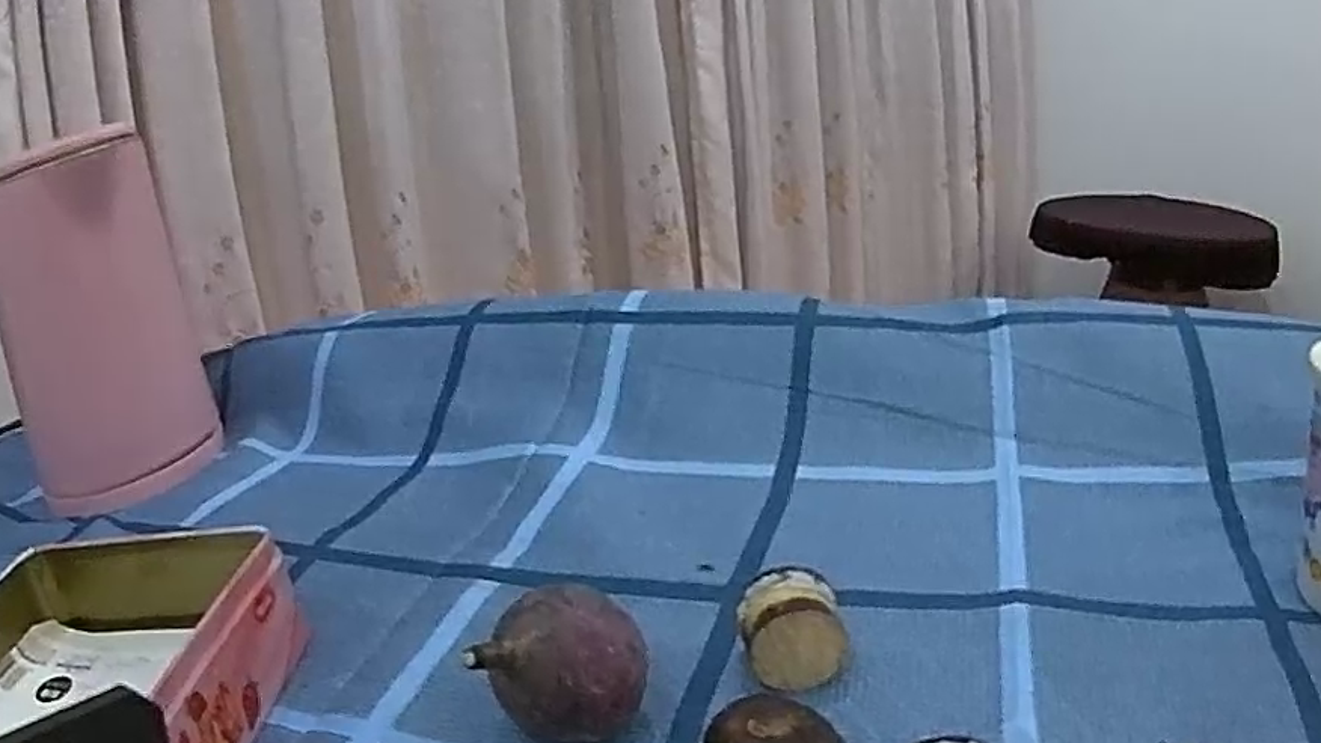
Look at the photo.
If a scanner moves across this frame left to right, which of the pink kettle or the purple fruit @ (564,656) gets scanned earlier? The pink kettle.
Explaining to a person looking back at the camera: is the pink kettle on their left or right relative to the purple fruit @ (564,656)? Right.
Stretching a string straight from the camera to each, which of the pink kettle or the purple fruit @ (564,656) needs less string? The purple fruit.
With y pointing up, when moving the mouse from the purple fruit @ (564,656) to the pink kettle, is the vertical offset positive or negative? Positive.
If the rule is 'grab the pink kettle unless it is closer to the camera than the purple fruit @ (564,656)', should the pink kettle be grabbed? Yes.
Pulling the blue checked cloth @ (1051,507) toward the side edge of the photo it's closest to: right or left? Right.
